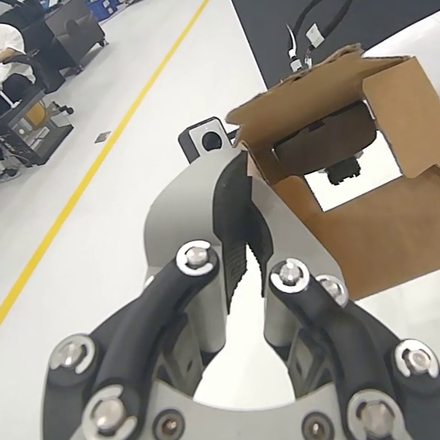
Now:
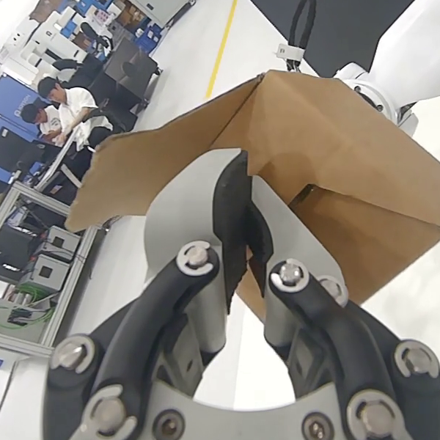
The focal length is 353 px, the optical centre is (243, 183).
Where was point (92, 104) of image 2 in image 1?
[19, 48]
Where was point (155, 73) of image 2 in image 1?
[99, 43]
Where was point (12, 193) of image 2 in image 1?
out of view
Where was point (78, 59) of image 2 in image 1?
out of view
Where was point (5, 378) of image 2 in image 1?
out of view
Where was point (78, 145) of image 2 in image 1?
out of view
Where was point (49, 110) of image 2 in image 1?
out of view
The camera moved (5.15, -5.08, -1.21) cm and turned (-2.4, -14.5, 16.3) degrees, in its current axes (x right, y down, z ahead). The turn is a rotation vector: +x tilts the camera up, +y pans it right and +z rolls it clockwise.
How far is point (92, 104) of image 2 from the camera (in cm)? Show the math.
In image 1: (19, 48)
Lens distortion: too large to triangulate
Estimated depth ≈ 341.8 cm
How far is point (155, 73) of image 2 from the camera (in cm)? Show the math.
In image 1: (99, 43)
Lens distortion: small
Corrected for the turn = (99, 43) rotated by (2.4, 14.5, -16.3) degrees = (160, 69)
Shift in x = 160 − 155 = 5 px, too small to triangulate
Estimated depth ≈ 493.9 cm
